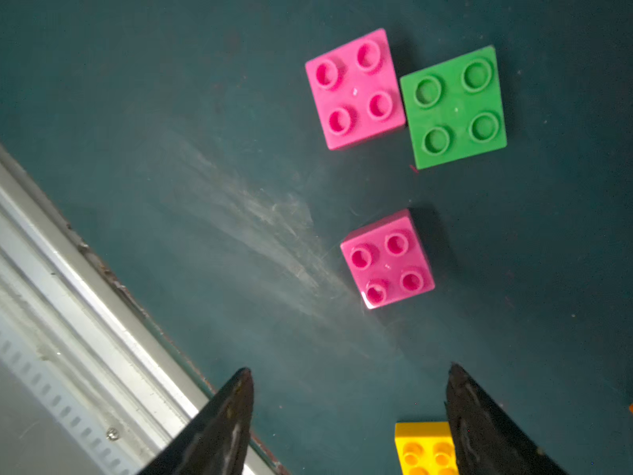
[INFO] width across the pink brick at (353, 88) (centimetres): 3
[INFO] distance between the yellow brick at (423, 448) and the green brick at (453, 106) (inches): 6
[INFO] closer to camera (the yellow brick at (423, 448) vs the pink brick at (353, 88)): pink brick
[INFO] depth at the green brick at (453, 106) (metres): 0.10
